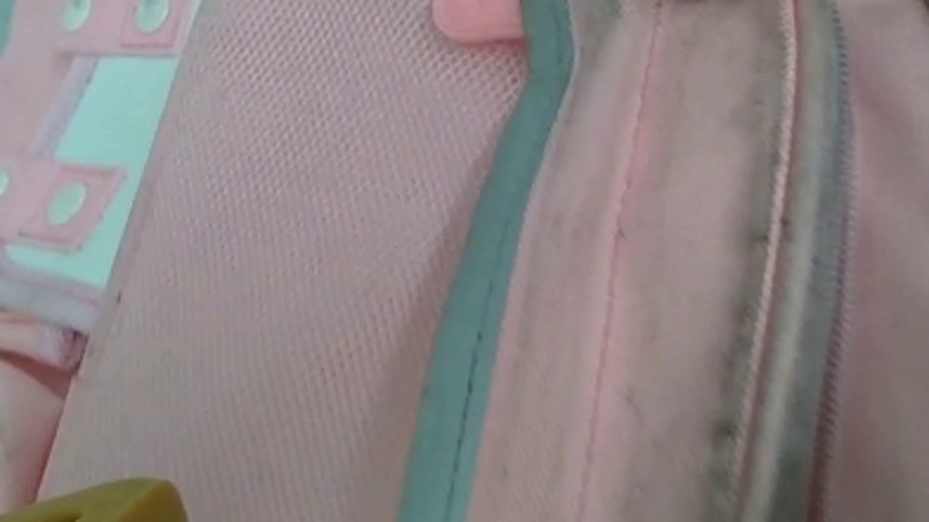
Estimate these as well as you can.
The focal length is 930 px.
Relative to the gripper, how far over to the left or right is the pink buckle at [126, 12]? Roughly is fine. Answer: Left 0.13 metres
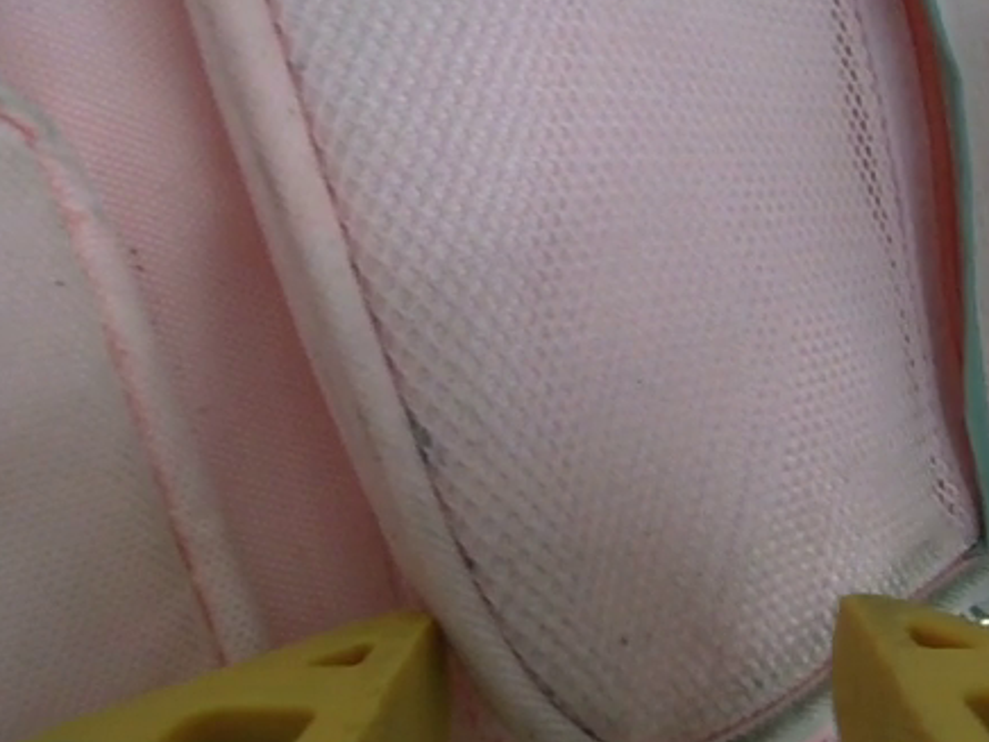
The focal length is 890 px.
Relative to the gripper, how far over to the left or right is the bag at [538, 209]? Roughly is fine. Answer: Left 0.01 metres
